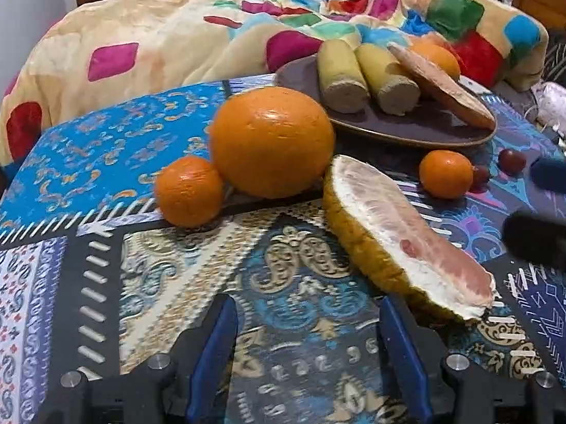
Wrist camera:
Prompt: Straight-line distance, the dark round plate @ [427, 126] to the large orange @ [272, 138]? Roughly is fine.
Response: distance from the dark round plate @ [427, 126] to the large orange @ [272, 138] is roughly 15 cm

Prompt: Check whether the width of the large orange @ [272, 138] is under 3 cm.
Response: no

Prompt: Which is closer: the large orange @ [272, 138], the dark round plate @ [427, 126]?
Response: Of the large orange @ [272, 138] and the dark round plate @ [427, 126], the one in front from the camera's view is the large orange.

